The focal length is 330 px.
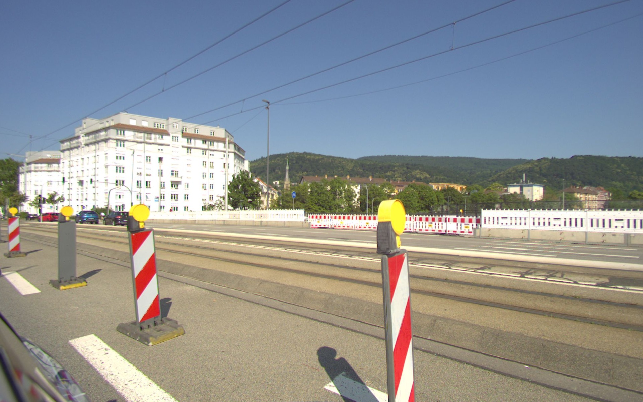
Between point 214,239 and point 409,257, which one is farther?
point 214,239

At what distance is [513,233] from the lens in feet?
53.9

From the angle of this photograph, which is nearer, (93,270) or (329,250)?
(93,270)

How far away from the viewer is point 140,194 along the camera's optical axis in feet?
252

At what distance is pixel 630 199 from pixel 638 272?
18528 millimetres

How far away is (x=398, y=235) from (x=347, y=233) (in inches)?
127

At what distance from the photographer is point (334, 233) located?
20.5m

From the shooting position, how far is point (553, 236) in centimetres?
1538

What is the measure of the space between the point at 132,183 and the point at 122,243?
72576 mm

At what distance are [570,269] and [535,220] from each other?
10.7 m

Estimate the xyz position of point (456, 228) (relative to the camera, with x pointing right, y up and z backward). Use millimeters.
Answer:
(8836, -1761, -21091)

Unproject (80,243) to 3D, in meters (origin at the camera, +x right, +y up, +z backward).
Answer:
(-8.91, -1.58, -12.62)

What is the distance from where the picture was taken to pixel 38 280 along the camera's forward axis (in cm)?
683

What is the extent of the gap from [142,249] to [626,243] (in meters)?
18.5

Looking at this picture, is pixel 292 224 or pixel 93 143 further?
pixel 93 143

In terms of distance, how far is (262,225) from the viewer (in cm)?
2947

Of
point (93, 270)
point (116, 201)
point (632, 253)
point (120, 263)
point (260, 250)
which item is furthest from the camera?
point (116, 201)

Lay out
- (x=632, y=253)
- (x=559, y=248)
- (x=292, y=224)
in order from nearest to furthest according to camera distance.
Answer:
(x=632, y=253) < (x=559, y=248) < (x=292, y=224)

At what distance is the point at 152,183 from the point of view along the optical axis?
3093 inches

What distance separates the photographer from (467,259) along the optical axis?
8.13 meters

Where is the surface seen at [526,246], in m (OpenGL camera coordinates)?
(8.31, -1.79, -13.24)

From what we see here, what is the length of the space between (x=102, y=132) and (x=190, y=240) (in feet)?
253

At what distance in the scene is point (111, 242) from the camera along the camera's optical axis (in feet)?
42.5
